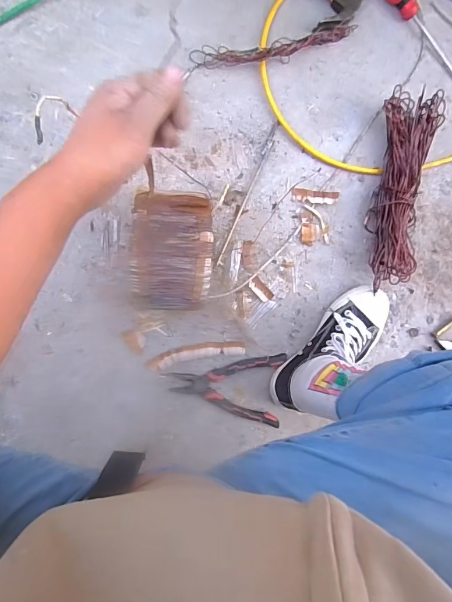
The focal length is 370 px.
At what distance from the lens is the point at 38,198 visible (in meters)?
0.256

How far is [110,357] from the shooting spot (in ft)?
2.002

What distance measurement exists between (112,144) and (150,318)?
0.291m

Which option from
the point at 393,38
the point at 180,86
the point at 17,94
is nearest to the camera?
the point at 180,86

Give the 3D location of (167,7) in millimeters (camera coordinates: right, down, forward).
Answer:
(-91, -458, 579)

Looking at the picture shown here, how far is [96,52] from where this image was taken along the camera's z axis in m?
0.565

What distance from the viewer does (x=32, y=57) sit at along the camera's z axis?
556 mm

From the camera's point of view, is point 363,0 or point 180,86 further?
point 363,0

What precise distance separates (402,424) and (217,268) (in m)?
0.364

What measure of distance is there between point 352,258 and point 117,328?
0.416 m

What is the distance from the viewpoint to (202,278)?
458mm

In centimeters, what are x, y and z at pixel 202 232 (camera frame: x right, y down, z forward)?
(-2.8, -8.3, 44.9)

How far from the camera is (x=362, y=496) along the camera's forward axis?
31.6cm

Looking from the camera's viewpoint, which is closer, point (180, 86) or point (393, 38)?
point (180, 86)

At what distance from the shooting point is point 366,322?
2.011 feet

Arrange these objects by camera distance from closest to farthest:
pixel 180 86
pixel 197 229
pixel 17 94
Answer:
1. pixel 180 86
2. pixel 197 229
3. pixel 17 94

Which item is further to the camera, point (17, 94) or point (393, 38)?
point (393, 38)

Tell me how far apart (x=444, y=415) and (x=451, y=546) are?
0.095 m

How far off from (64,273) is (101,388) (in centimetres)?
19.7

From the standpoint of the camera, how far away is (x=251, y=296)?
61.7 centimetres

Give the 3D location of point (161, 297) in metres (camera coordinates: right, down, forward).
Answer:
(-0.084, -0.004, 0.483)

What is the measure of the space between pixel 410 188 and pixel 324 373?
33.0 centimetres

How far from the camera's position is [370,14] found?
2.005 ft
